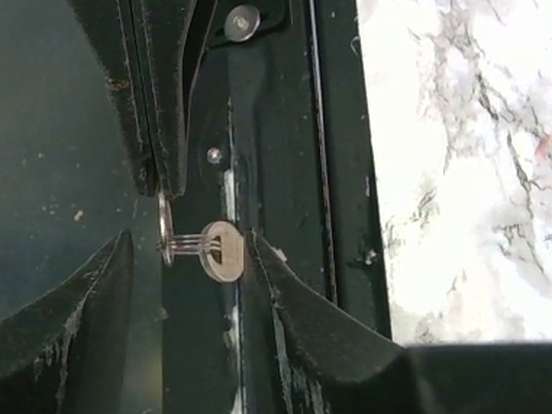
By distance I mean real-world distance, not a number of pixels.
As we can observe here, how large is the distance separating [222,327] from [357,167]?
0.449 feet

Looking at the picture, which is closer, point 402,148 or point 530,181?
point 530,181

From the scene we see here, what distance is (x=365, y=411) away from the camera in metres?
0.042

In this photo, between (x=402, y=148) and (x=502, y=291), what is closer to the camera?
(x=502, y=291)

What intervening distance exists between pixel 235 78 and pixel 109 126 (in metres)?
0.124

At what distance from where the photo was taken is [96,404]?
9.0 centimetres

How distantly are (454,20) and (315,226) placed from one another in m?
0.152

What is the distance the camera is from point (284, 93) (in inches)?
15.63

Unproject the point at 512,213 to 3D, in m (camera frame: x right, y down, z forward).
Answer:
(0.125, 0.003, 0.318)

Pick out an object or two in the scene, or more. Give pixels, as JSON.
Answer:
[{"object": "key", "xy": [219, 251]}]

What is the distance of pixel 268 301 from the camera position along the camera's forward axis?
0.098 m

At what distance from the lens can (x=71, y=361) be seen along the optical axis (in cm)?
7.5

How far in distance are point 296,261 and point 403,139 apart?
0.100 m

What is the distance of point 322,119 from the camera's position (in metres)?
0.382

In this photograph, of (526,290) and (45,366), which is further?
(526,290)

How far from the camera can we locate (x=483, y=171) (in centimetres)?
32.9

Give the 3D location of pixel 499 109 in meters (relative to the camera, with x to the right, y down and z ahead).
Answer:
(0.124, -0.055, 0.331)

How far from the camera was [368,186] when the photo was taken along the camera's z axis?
35.9 cm
